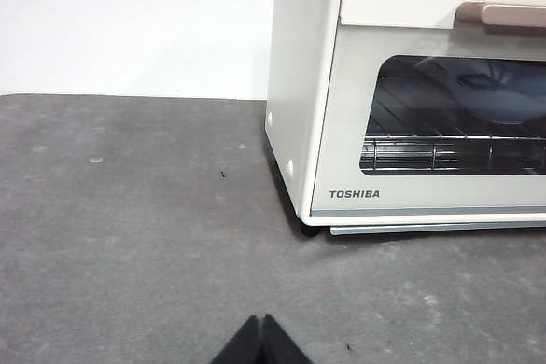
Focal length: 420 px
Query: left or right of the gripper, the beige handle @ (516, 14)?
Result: Right, that's it.
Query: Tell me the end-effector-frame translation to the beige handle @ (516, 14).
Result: It's 14.5 cm to the right, 9.9 cm up and 16.5 cm forward.
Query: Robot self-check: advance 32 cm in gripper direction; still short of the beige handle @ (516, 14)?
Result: No
